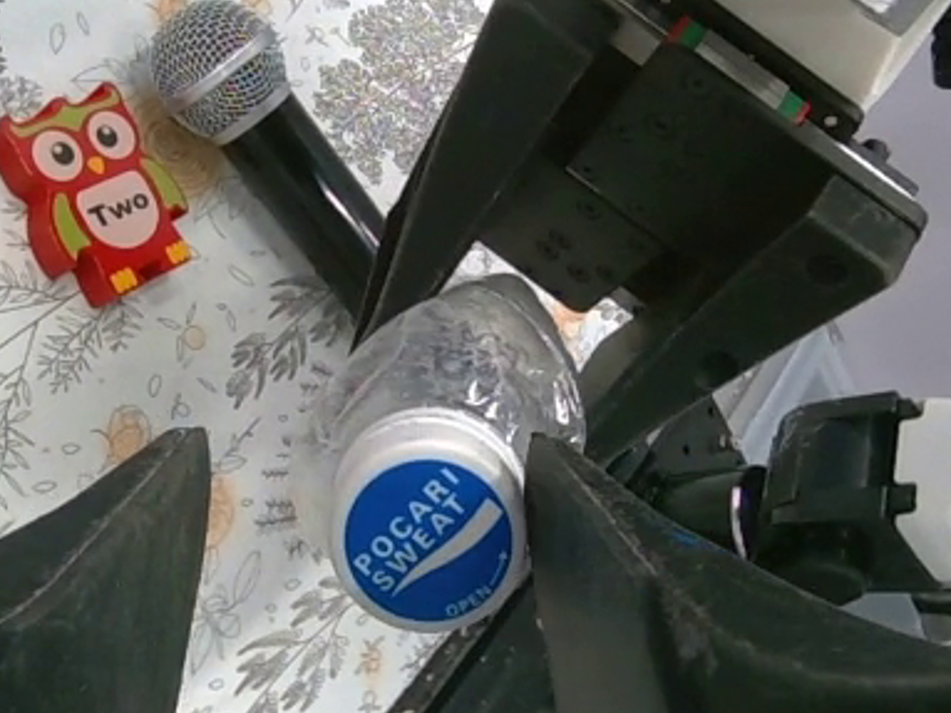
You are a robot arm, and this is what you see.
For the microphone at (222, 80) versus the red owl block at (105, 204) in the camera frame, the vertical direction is up.
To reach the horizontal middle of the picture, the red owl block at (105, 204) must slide right.
